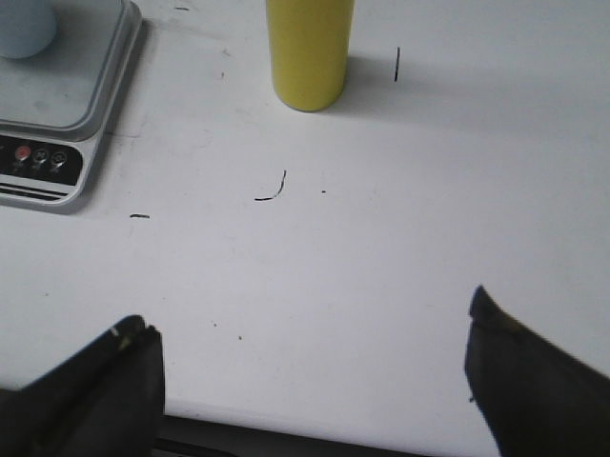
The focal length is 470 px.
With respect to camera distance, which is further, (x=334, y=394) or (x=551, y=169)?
(x=551, y=169)

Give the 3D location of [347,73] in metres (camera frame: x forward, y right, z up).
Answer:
(0.427, 0.041, 0.130)

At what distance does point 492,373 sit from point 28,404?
0.088 metres

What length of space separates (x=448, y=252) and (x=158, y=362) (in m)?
0.292

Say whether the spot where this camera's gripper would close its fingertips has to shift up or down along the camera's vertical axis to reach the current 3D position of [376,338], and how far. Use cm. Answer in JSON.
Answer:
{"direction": "down", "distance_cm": 5.6}

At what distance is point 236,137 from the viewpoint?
0.403 meters

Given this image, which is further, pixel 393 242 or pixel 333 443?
pixel 393 242

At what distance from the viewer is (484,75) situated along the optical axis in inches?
16.83

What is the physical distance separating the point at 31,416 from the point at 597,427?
0.272 ft

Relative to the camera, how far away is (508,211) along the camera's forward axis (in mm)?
379

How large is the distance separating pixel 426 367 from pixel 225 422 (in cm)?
14.5

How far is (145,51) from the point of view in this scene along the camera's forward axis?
1.422ft

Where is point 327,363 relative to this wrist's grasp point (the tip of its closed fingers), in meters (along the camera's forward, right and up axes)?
(0.219, 0.015, -0.072)

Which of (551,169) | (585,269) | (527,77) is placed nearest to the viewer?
(585,269)

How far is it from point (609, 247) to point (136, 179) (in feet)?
1.242

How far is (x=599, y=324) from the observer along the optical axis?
346mm

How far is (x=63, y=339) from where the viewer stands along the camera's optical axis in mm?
340

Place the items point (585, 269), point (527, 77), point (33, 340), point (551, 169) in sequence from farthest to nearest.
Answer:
point (527, 77) > point (551, 169) > point (585, 269) > point (33, 340)

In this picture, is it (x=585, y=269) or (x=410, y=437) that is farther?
(x=585, y=269)

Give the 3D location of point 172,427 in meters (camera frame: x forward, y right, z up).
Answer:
(0.326, -0.089, -0.144)

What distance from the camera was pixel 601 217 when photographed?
0.376 m

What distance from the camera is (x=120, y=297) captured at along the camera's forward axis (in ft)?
1.153

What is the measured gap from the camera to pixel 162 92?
41.7 cm

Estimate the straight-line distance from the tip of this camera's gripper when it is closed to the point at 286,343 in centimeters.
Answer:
23.2

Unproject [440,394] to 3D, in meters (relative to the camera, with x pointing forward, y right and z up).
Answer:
(0.328, 0.096, -0.123)

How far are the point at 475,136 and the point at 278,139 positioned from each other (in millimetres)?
168

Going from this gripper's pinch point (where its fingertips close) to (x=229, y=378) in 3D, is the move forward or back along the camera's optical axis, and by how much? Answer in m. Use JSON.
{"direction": "forward", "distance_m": 0.215}
